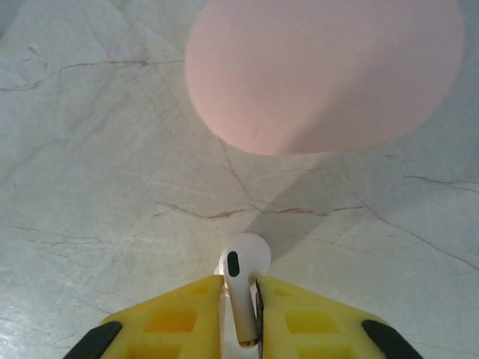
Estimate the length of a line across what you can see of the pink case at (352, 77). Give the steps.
Real span ≈ 5.8 cm
Opposite edges: (185, 77), (455, 77)
Span in pixels = 455 - 185 = 270 px
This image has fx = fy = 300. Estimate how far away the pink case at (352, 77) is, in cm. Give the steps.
Depth = focal length · real span / span in pixels = 300 · 5.8 / 270 = 6.4 cm
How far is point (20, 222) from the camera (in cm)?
10.5
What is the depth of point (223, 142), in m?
0.093
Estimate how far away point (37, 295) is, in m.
0.112
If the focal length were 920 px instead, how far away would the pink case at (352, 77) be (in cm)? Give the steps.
Depth = focal length · real span / span in pixels = 920 · 5.8 / 270 = 19.8 cm
